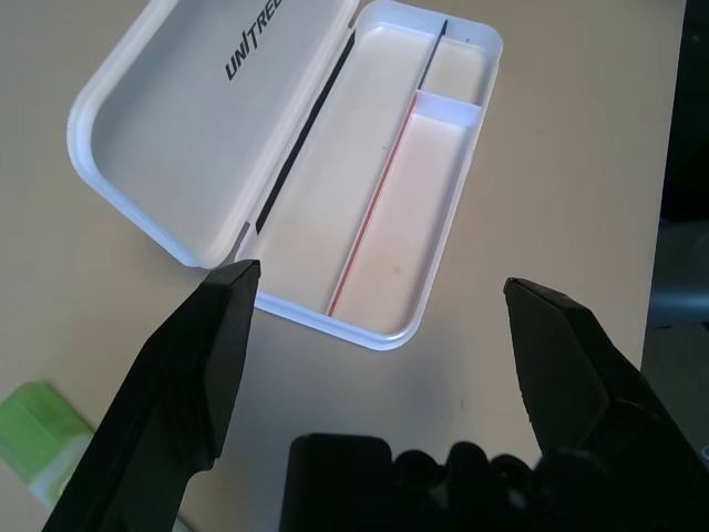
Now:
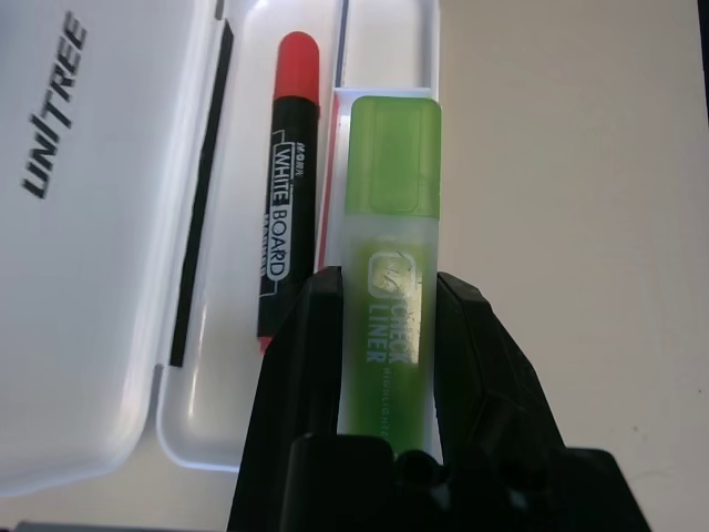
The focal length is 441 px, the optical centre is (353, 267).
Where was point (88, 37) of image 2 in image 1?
[280, 4]
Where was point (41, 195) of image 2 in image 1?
[230, 78]
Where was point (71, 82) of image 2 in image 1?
[265, 23]
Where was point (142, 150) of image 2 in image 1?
[283, 83]
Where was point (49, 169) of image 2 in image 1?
[238, 65]
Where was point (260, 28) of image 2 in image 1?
[374, 41]
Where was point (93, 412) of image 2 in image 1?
[207, 225]
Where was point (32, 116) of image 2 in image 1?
[243, 32]
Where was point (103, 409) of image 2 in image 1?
[212, 227]
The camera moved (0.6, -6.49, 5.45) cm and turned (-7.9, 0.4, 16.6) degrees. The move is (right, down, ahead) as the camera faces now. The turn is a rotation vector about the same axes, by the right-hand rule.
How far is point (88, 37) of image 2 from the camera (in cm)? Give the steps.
Same point in image 1: (280, 4)
Lens distortion: small
Corrected for the turn = (280, 4) rotated by (7.9, -0.4, -16.6) degrees = (181, -49)
Parallax in x = 181 - 88 = 93 px
Pixels from centre = 181 - 353 = -172 px
Depth = (focal length · move right - pixels from centre · move ahead) / parallax = (441 · 0.6 - (-172) · 5.45) / 93 = (264.6 - (-937.4)) / 93 = 1202 / 93 = 12.9 cm
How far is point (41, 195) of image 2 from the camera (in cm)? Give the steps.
Same point in image 1: (230, 78)
Lens distortion: small
Corrected for the turn = (230, 78) rotated by (7.9, -0.4, -16.6) degrees = (157, 49)
Parallax in y = 49 - 195 = -146 px
Pixels from centre = 49 - 267 = -218 px
Depth = (focal length · move down - pixels from centre · move ahead) / parallax = (441 · (-6.49) - (-218) · 5.45) / (-146) = (-2862.09 - (-1188.1)) / (-146) = -1673.99 / (-146) = 11.5 cm
